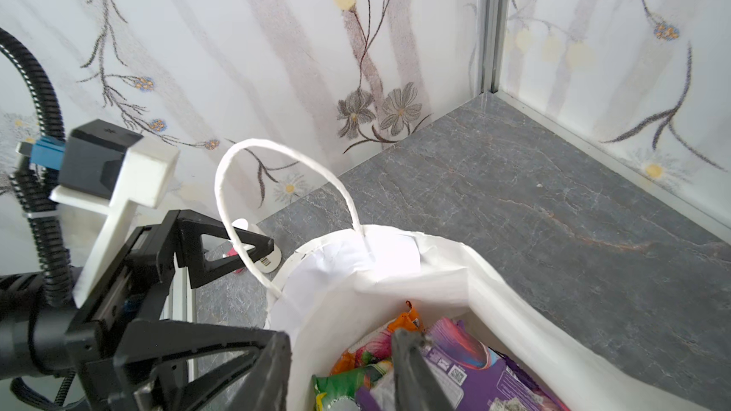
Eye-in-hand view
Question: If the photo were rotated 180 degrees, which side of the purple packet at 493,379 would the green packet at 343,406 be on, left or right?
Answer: Right

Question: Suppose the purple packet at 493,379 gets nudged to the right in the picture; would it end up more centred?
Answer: No

